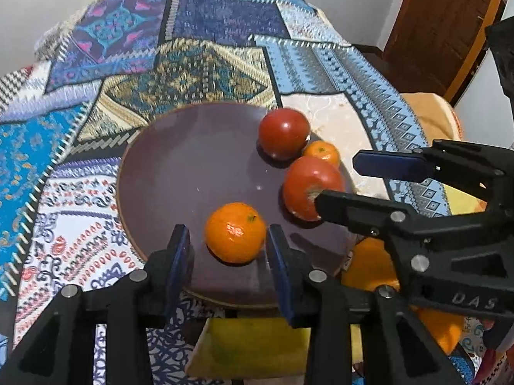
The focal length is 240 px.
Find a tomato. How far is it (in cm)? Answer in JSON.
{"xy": [285, 128], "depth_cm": 19.2}
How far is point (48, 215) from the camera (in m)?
0.158
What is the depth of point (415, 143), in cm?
21.9
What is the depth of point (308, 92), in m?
0.282
